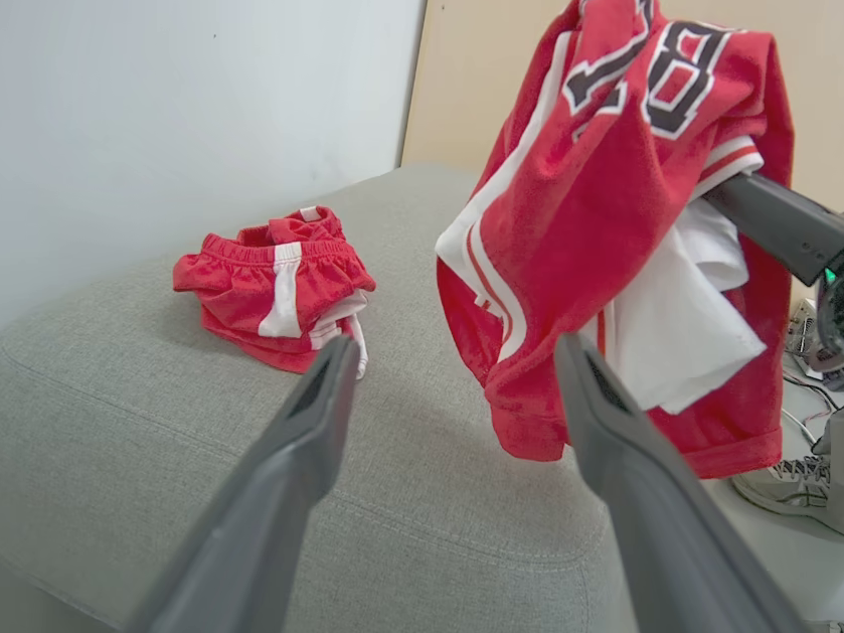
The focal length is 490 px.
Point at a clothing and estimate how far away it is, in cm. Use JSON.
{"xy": [281, 280], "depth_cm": 36.9}
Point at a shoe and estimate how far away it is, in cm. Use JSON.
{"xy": [787, 488], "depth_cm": 83.1}
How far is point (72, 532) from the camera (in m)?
0.361
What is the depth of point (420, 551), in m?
0.310
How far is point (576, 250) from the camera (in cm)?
18.3
